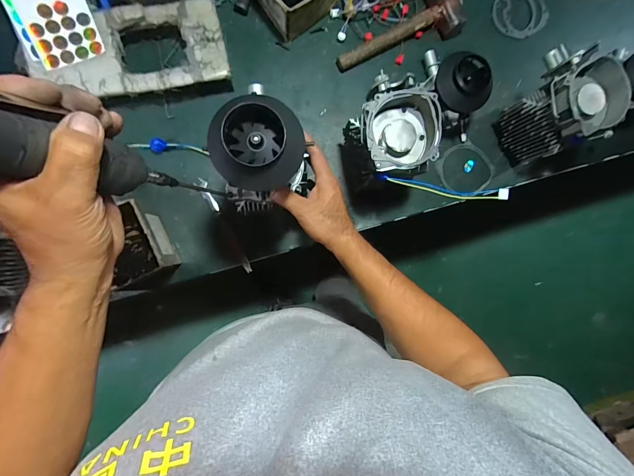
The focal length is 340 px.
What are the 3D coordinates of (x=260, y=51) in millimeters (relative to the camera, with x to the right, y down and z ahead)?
(-111, -373, 706)

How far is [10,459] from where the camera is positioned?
0.258 meters

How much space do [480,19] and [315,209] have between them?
2.103ft

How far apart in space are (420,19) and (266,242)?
1.829 ft

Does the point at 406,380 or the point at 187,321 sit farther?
the point at 187,321

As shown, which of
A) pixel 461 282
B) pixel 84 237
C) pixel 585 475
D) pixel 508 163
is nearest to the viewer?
pixel 585 475

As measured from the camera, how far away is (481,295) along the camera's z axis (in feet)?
5.686

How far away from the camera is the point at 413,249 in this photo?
4.930ft

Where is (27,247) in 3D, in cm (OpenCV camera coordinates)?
(-19.4, 0.7, 23.5)

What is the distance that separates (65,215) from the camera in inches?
8.93

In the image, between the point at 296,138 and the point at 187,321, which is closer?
the point at 296,138

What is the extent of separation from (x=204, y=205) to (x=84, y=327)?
1.468 ft

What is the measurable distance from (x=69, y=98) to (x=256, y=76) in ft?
1.711

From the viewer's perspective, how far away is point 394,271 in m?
0.424

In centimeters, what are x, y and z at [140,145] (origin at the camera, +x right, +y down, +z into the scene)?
(-34.1, -17.7, 68.2)

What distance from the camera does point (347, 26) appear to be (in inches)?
28.08

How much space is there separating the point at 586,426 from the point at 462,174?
0.596 meters

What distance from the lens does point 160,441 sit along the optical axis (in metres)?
0.207

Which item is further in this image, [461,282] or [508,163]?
[461,282]

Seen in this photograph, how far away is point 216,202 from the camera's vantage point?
0.696 m

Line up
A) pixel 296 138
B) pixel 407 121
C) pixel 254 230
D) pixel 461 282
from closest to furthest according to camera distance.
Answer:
1. pixel 296 138
2. pixel 407 121
3. pixel 254 230
4. pixel 461 282

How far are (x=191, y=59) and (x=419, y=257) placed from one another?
3.863ft

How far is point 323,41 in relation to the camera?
0.725m
